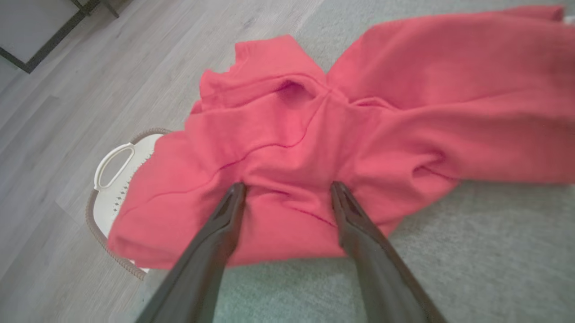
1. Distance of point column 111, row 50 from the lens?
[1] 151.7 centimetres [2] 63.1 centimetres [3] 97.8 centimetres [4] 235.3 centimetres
[3]
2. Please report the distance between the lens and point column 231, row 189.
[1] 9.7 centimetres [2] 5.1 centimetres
[1]
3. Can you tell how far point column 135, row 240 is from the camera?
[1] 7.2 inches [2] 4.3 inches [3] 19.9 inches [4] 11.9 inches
[2]
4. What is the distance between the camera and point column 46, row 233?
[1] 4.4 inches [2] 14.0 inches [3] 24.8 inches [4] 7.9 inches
[3]
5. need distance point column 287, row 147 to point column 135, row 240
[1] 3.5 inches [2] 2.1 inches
[1]
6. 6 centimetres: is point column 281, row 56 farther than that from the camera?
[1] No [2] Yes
[2]
